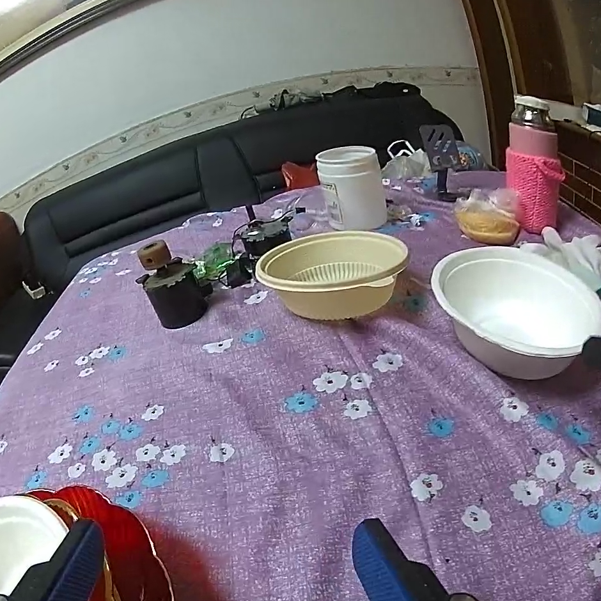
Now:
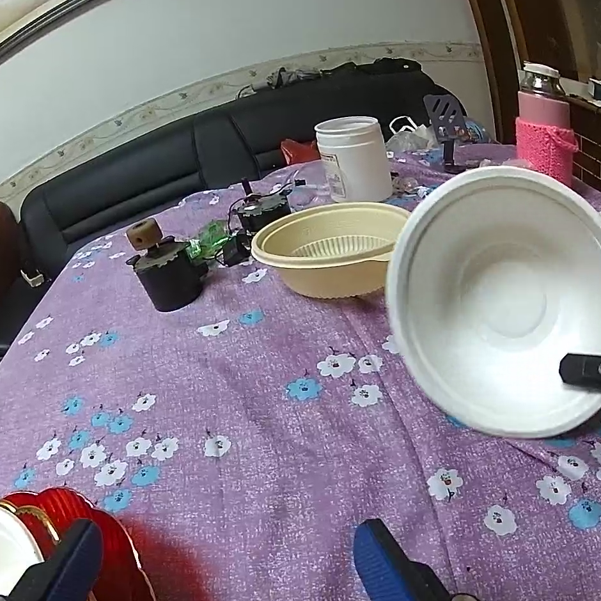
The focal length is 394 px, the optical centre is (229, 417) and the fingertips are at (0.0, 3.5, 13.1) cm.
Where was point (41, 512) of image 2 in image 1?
[67, 504]
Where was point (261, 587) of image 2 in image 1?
[261, 576]
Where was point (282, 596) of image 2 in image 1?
[280, 584]
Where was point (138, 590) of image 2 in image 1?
[149, 580]
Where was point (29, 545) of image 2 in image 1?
[60, 531]
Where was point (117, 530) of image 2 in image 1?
[133, 523]
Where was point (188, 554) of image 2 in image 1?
[195, 548]
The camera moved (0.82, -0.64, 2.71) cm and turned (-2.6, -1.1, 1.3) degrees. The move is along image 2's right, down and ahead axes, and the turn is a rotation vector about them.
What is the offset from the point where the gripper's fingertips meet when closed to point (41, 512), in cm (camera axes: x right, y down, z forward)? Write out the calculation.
Same point in image 1: (67, 504)
Lens distortion: too large to triangulate
Estimated depth ≈ 17.2 cm
Right of the camera ≈ -9.1 cm
Down from the camera ≈ 4.6 cm
Offset = (right, down, depth) − fingertips = (-9.1, 4.6, 17.2) − (0.0, 3.5, 13.1) = (-9.1, 1.1, 4.1) cm
Between the fingers? no
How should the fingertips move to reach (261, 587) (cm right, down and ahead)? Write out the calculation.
Same point in image 1: (261, 576)
Lens distortion: noticeable, but triangulation still works here
Without the rotation = (261, 576) rotated by (2.6, 1.1, -1.3) degrees = (271, 555)
Shift in y = 555 − 587 = -32 px
Pixels from centre = 555 − 417 = 138 px
Depth = (focal length × move down − pixels from centre × move ahead) ÷ shift = (394 × (-0.64) − 138 × 2.71) ÷ (-32) = (-252.16 − 373.98) ÷ (-32) = -626.14 ÷ (-32) = 19.6 cm
Right of the camera ≈ 1.7 cm
Down from the camera ≈ 9.1 cm
Offset = (right, down, depth) − fingertips = (1.7, 9.1, 19.6) − (0.0, 3.5, 13.1) = (1.7, 5.6, 6.5) cm
Between the fingers? no
